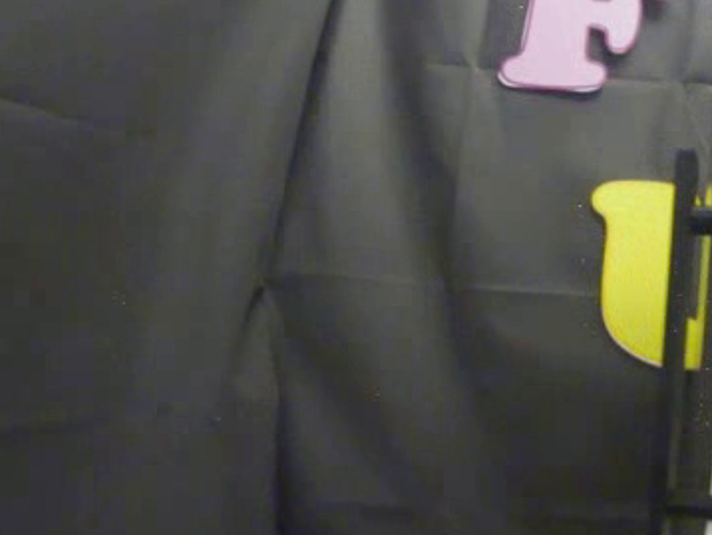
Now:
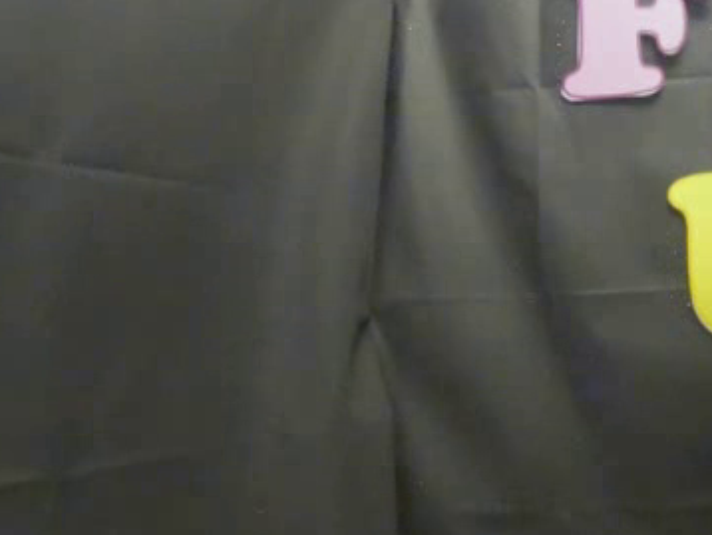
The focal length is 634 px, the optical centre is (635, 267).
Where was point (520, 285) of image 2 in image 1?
[426, 272]
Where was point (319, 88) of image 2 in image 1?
[252, 39]
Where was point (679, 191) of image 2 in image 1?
[604, 196]
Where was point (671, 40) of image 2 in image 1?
[620, 39]
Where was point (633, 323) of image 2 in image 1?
[538, 324]
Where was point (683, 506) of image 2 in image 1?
[569, 515]
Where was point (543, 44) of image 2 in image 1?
[489, 23]
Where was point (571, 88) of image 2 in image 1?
[509, 73]
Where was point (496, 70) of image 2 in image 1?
[435, 43]
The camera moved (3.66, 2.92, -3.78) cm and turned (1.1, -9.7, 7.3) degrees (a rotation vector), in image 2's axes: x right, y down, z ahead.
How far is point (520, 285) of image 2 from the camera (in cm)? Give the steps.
In image 1: (426, 272)
Lens distortion: too large to triangulate
Depth ≈ 116.6 cm
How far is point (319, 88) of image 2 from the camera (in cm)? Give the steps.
In image 1: (252, 39)
Lens distortion: too large to triangulate
Depth ≈ 107.9 cm
